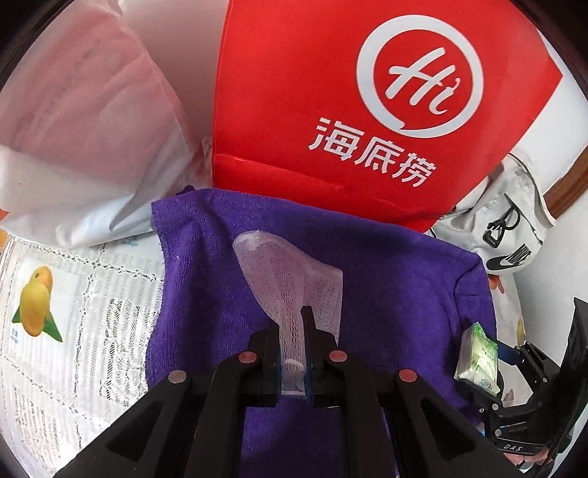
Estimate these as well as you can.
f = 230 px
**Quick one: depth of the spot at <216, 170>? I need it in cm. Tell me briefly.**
Estimated at 16.1 cm.

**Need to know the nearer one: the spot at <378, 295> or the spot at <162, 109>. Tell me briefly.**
The spot at <162, 109>, it seems.

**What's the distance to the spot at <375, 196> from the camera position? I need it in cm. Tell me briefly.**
Around 17.0 cm.

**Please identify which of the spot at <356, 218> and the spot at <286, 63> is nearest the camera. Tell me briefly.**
The spot at <286, 63>, it seems.

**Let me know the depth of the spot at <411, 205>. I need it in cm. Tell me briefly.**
That's 17.6 cm.

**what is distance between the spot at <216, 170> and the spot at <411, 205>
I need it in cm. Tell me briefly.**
Roughly 16.7 cm in a straight line.

